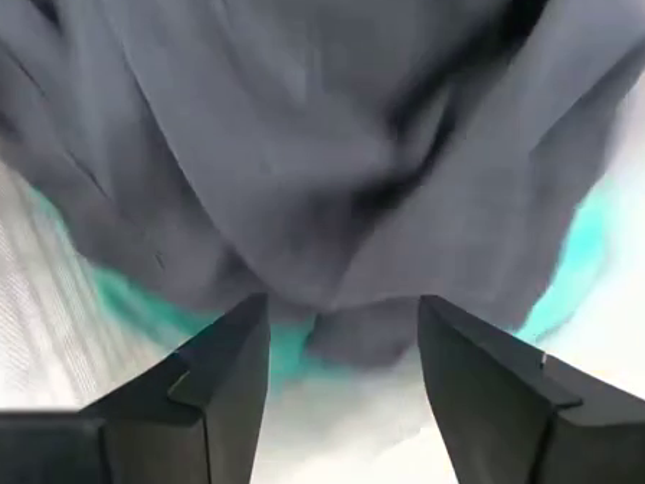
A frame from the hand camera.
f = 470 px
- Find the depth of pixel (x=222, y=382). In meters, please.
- Approx. 0.06 meters
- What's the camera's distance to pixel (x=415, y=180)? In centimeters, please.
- Approx. 16 centimeters
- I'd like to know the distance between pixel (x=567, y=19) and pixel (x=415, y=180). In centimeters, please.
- Approx. 6 centimeters
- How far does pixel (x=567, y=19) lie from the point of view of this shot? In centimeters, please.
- Approx. 14 centimeters
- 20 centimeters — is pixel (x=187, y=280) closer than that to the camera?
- Yes
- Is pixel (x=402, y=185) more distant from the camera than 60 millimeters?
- Yes
